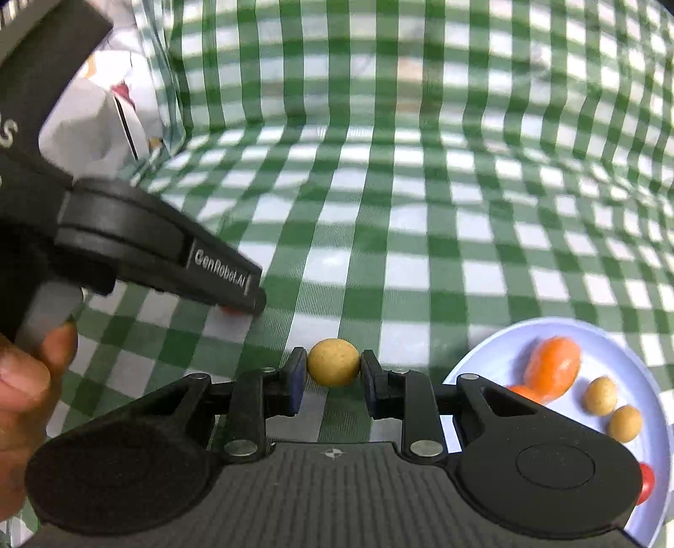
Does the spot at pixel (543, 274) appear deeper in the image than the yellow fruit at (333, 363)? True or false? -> True
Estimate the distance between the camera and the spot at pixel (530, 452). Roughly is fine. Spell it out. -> Forty-eight millimetres
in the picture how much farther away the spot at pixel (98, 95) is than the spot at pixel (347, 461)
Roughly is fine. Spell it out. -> One hundred ninety-nine millimetres
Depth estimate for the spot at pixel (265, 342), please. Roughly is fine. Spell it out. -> Two hundred eight millimetres
